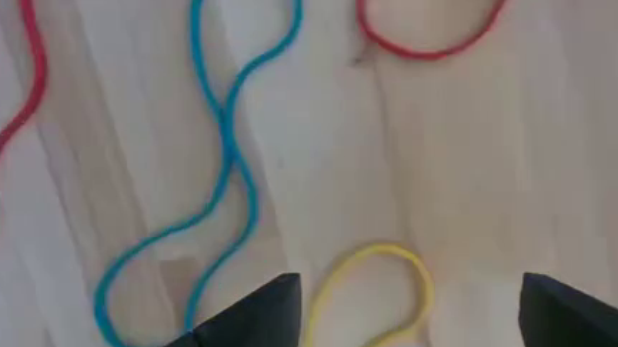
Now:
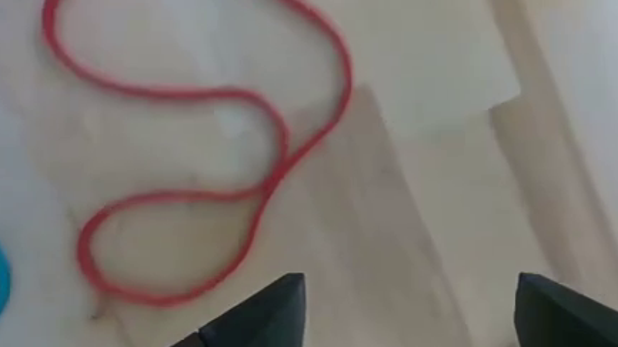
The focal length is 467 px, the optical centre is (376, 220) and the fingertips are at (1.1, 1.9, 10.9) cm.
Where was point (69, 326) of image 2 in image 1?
[335, 67]
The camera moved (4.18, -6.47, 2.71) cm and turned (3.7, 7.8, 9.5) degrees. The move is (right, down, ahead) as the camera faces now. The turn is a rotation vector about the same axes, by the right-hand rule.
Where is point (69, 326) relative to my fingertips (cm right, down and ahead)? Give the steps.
In image 1: (335, 67)
Lens distortion: small
With the camera's turn undone = (335, 67) rotated by (-3.7, -7.8, -9.5) degrees = (249, 110)
Shift in y = 110 - 326 = -216 px
Pixels from centre = 110 - 220 = -110 px
Depth = (focal length · move down - pixels from centre · move ahead) / shift = (467 · (-6.47) - (-110) · 2.71) / (-216) = (-3021.49 - (-298.1)) / (-216) = -2723.39 / (-216) = 12.6 cm
Right of the camera = (x - centre x) · depth / focal length = (69 - 376) · 12.6 / 467 = -8.3 cm
Down from the camera = (y - centre y) · depth / focal length = (326 - 220) · 12.6 / 467 = 2.9 cm
From the fingertips = (right, down, depth) - fingertips = (-8.3, 2.9, 12.6) - (1.1, 1.9, 10.9) = (-9.4, 1.0, 1.7) cm
If I closed now, would that point be between the fingertips? no
